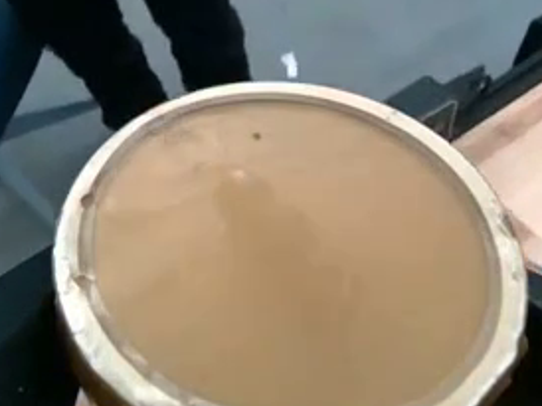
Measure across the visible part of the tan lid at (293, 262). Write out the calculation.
Physical span ≈ 5.8 cm
Opposite edges: (56, 262), (521, 262)
Apparent span = 521 - 56 = 465 px
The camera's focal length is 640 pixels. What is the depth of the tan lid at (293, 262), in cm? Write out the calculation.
Depth = focal length × physical span / apparent span = 640 × 5.8 / 465 = 8.0 cm
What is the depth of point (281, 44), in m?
1.658
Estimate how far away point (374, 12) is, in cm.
169.7
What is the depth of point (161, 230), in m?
0.084
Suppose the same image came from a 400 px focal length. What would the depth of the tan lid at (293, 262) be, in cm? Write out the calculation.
Depth = focal length × physical span / apparent span = 400 × 5.8 / 465 = 5.0 cm
